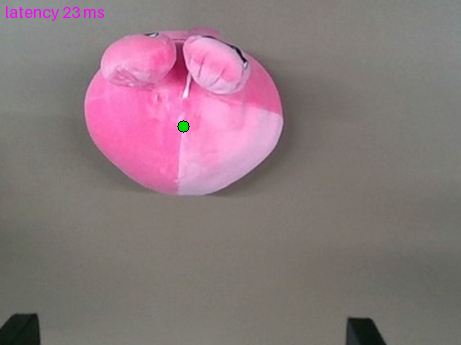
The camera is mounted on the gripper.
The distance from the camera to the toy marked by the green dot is 43.4 centimetres.
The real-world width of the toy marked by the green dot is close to 18.7 centimetres.
